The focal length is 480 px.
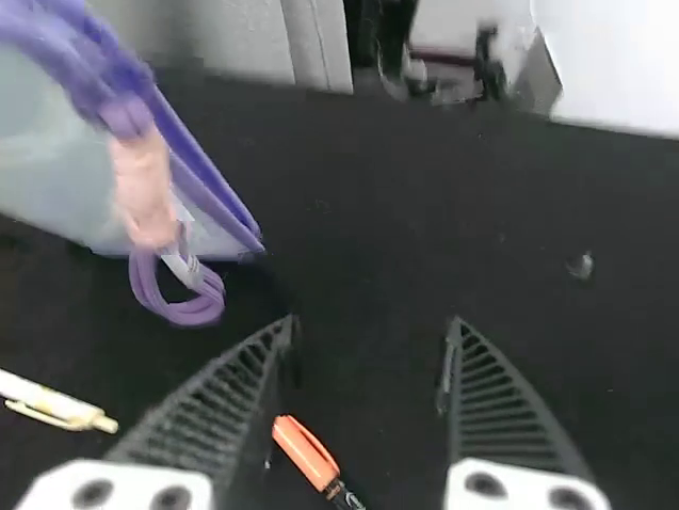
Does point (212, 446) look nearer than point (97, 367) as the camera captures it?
Yes

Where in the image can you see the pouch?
(63,159)

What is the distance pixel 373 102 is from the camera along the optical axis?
444 millimetres

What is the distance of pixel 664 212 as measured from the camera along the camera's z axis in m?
0.386

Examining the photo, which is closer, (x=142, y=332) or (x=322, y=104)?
(x=142, y=332)

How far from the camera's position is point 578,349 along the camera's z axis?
0.310 meters

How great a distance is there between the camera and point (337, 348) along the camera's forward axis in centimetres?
30.1

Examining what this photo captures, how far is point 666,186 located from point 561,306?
176 millimetres

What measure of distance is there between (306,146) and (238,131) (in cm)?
5.9

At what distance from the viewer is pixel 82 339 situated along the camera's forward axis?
0.294m

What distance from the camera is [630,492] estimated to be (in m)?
0.262

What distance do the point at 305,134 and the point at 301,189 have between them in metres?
0.063

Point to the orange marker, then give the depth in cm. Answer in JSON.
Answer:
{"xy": [309, 452], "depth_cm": 25.9}

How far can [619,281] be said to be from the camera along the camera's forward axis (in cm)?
34.3

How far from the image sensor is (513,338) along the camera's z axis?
1.021ft

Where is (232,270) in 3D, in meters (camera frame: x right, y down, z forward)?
(-0.073, 0.011, 0.328)

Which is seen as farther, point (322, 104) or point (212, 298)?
point (322, 104)

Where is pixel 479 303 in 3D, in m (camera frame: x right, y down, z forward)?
(0.095, 0.033, 0.324)

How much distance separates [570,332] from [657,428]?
7.2cm
